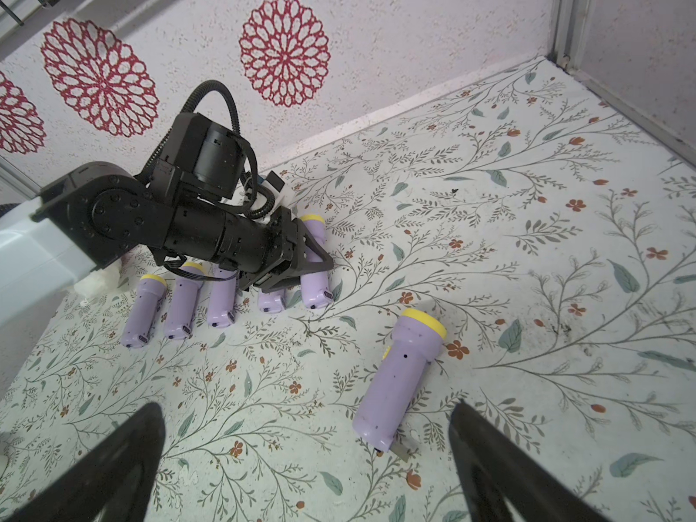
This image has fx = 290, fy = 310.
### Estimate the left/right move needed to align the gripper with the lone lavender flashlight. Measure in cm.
8.2 to the right

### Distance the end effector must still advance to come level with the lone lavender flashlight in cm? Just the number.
12.6

